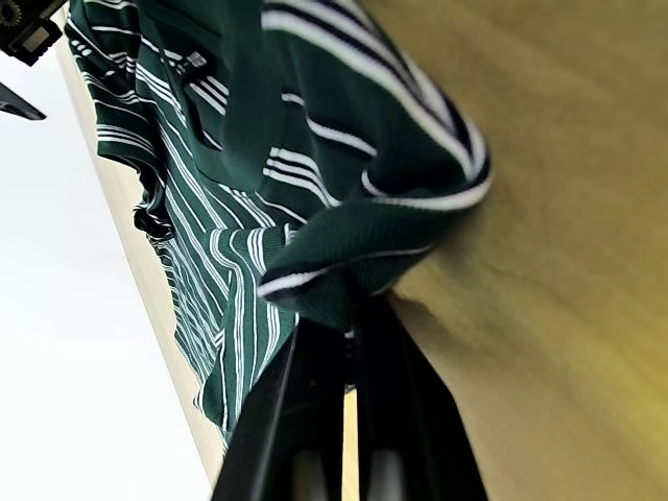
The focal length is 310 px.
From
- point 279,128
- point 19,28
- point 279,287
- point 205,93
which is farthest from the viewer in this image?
point 19,28

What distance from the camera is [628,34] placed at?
1.89 inches

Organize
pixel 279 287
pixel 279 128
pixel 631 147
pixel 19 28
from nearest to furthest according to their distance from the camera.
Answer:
pixel 631 147 → pixel 279 287 → pixel 279 128 → pixel 19 28

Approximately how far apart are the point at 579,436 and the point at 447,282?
0.144ft

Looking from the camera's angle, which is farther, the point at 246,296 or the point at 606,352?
the point at 246,296

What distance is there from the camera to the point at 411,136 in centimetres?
6.9

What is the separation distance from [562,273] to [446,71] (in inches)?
1.95

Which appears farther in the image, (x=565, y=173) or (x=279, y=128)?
(x=279, y=128)

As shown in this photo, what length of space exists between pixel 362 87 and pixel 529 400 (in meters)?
0.08

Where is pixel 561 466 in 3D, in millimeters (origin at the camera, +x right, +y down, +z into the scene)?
(52, 46, 74)

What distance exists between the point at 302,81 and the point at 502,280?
0.07 meters

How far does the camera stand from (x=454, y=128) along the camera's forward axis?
2.61 inches

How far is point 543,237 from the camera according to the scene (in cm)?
6.6

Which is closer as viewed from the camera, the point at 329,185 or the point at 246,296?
the point at 329,185

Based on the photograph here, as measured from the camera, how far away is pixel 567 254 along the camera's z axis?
0.206ft

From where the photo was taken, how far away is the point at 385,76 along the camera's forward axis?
68 millimetres

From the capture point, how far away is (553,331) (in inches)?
2.69

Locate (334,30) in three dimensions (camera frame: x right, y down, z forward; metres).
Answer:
(-0.001, -0.053, 0.071)

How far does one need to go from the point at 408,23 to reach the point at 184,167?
184 mm

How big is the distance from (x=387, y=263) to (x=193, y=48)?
5.30 inches

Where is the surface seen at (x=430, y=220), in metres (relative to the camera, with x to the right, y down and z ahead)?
(0.020, -0.011, 0.070)

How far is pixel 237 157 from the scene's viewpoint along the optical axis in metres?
0.13

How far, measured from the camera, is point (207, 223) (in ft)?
0.68
